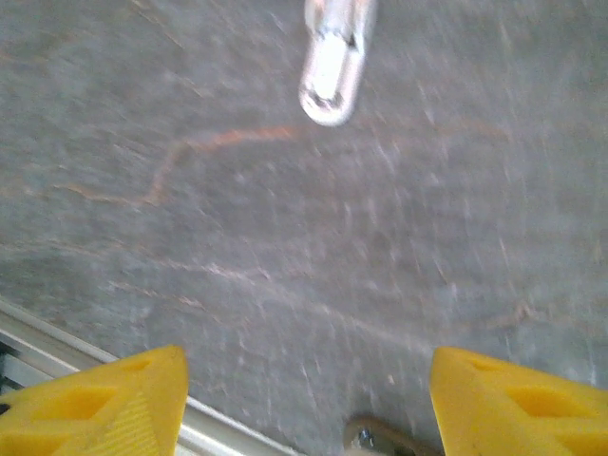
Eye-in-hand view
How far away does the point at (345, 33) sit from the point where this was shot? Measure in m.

Approx. 0.178 metres

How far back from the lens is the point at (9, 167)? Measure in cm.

Approx. 28.2 centimetres

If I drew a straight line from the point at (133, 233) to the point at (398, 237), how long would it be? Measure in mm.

Approx. 177 millimetres

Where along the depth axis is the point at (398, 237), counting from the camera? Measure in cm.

Approx. 20.2 centimetres

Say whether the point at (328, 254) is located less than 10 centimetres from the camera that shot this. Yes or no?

No

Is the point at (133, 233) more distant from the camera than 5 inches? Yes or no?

Yes

